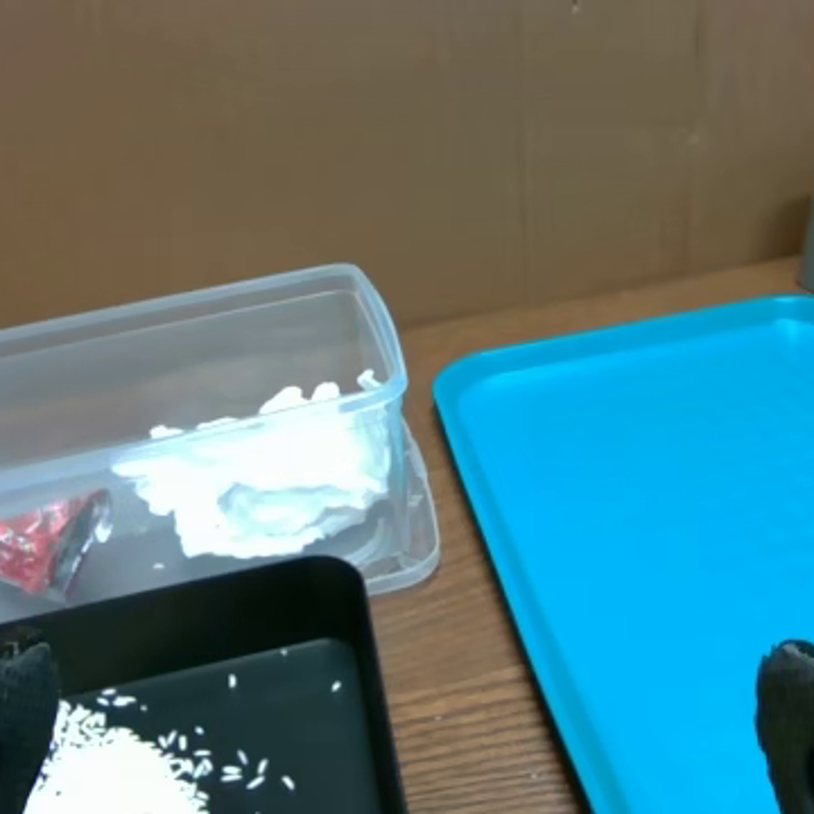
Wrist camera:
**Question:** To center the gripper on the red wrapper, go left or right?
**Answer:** left

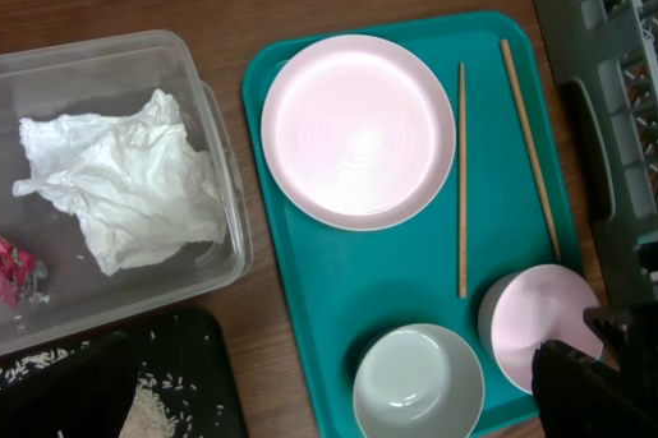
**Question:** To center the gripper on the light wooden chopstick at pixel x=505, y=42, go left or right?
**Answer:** right

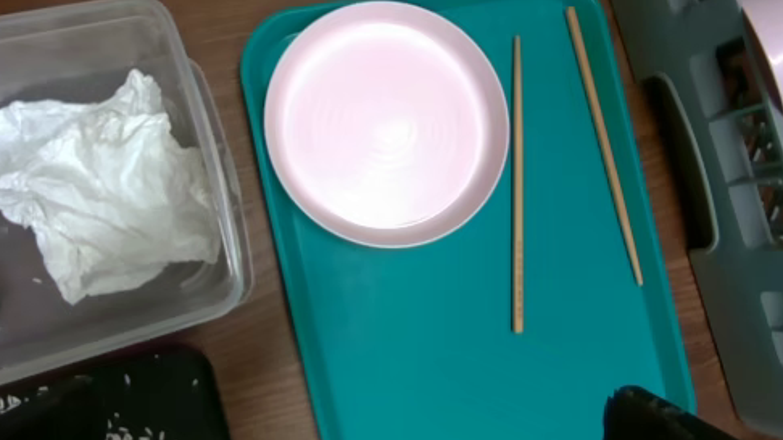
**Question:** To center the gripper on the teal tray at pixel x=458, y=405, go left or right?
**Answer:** right

